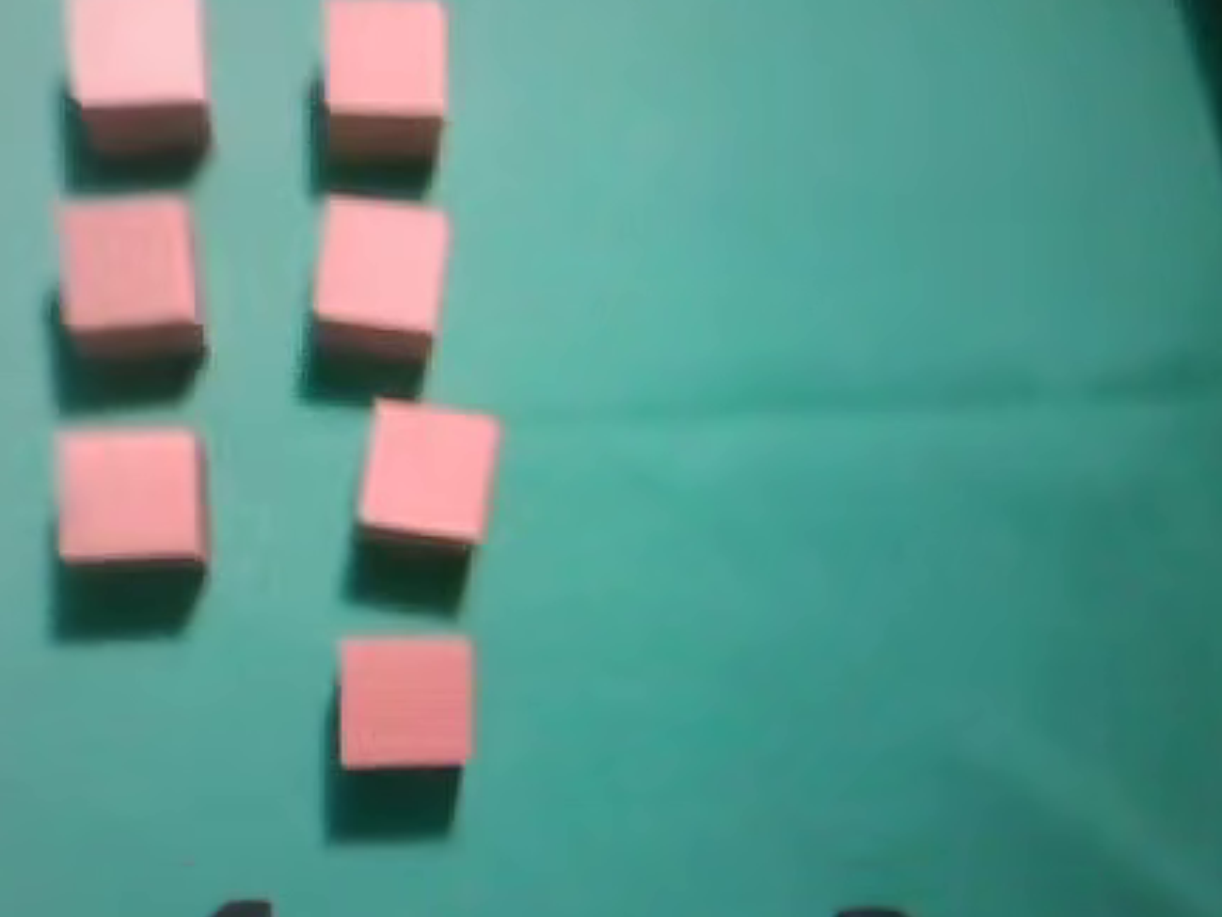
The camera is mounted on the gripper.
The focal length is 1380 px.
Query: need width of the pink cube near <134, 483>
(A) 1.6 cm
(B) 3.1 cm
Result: (B) 3.1 cm
